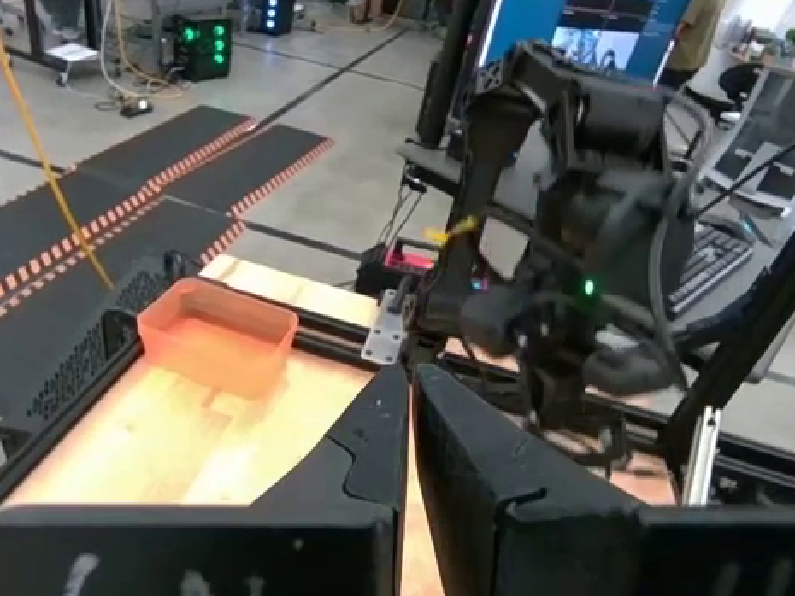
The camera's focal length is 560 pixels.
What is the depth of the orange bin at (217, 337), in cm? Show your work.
True size ~ 13.6 cm
Edge pixels: (198, 381), (229, 290)
Apparent size = sqrt((229 - 198)**2 + (381 - 290)**2) = 96 px
Distance = focal length * true size / apparent size = 560 * 13.6 / 96 = 79.3 cm
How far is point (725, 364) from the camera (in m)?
0.664
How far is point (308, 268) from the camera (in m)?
2.528
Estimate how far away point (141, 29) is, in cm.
449.5
